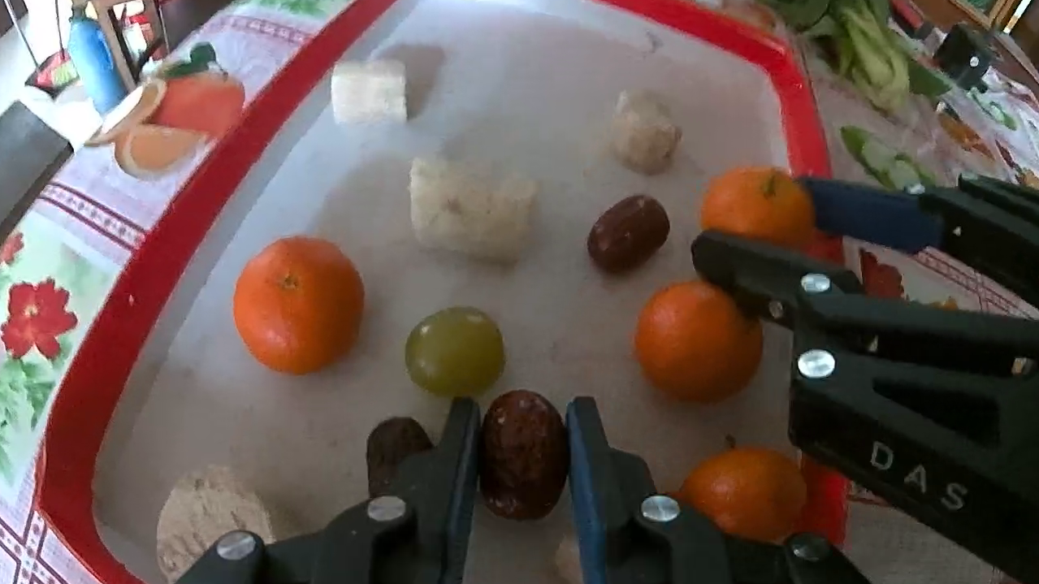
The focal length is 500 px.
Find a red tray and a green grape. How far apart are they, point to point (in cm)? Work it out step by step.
Red tray: pixel (799, 82), depth ≈ 19.5 cm
Green grape: pixel (454, 350), depth ≈ 12.0 cm
Difference across the image ≈ 18.5 cm
Depth difference = 19.5 - 12.0 = 7.5 cm
Straight-line distance = √(difference across the image² + depth difference²) = √(18.5² + 7.5²) = 20.0 cm
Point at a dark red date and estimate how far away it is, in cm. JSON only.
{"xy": [522, 453], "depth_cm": 10.6}
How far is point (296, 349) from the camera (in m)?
0.112
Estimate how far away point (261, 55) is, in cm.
19.0
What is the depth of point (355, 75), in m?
0.159
